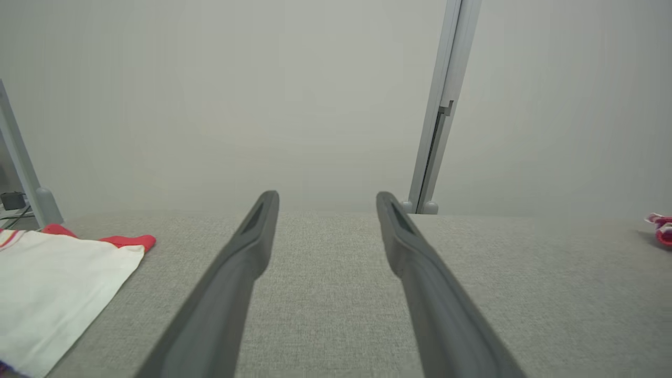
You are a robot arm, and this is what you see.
Question: i need the depth for the white garment @ (53, 284)
Answer: 0.195 meters

Question: What is the depth separation between the spot at (308, 263) and the spot at (180, 92), the farther of the two?
Answer: 0.282 meters

Question: how far apart the spot at (539, 208) and the white garment @ (53, 284)
Answer: 0.945 meters

